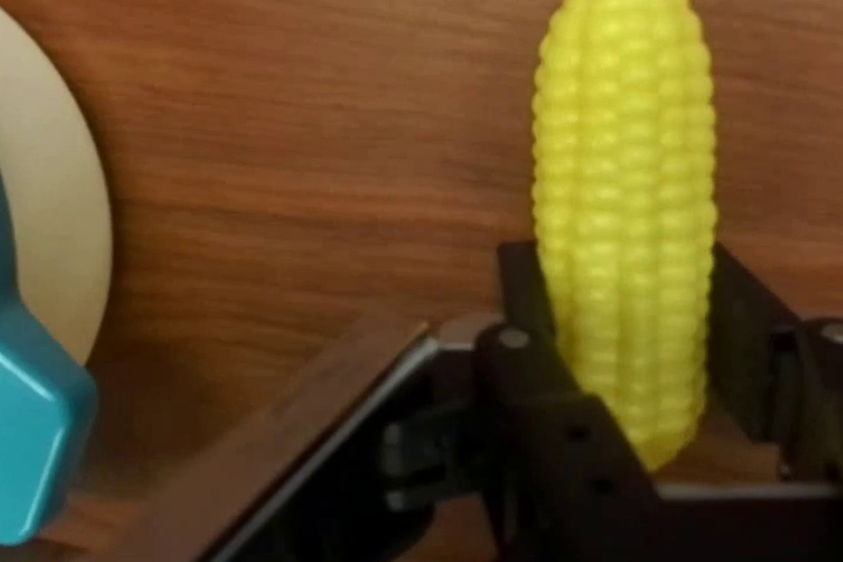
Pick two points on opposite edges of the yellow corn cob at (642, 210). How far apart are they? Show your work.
Real size: about 3.2 cm
Edge pixels: (534, 212), (714, 210)
Apparent size = sqrt((714 - 534)^2 + (212 - 210)^2) = 180 px
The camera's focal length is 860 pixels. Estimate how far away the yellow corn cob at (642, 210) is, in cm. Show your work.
Distance from the camera = focal length * real size / apparent size = 860 * 3.2 / 180 = 15.3 cm
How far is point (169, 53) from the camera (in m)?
0.19
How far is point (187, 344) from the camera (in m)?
0.20
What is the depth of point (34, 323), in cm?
14.6
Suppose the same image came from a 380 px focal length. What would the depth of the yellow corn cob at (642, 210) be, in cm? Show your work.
Distance from the camera = focal length * real size / apparent size = 380 * 3.2 / 180 = 6.8 cm
